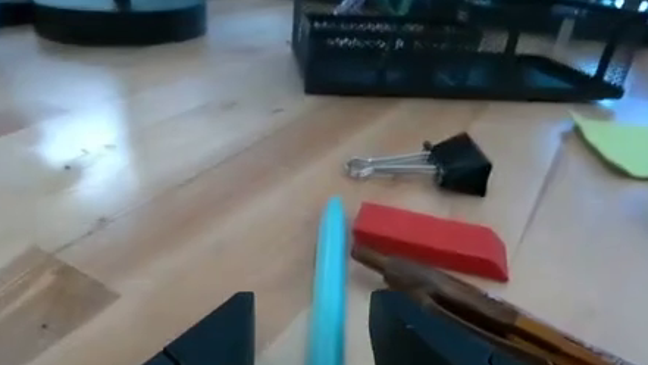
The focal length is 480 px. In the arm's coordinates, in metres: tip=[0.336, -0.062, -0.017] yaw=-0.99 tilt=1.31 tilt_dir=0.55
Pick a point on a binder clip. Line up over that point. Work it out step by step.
Binder clip: at (456, 167)
Where the gripper would land: (313, 328)
Error right in the image ≈ 0.058 m
Error up in the image ≈ 0.079 m
Image right, in the arm's axes = (cos(yaw), sin(yaw)) = (cos(-0.99), sin(-0.99)) = (0.549, -0.836)
Image up, in the arm's axes = (-sin(yaw), cos(yaw)) = (0.836, 0.549)
Move = error right · image right + error up · image up = 0.058 · (0.549, -0.836) + 0.079 · (0.836, 0.549) = (0.098, -0.005) m
Target = tip + move = (0.336, -0.062) + (0.098, -0.005) = (0.434, -0.067) m
Length of the move = √(0.098² + (-0.005)²) = 0.098 m
Already lined up (within 0.02 m)? 0.098 ≥ 0.02, so no
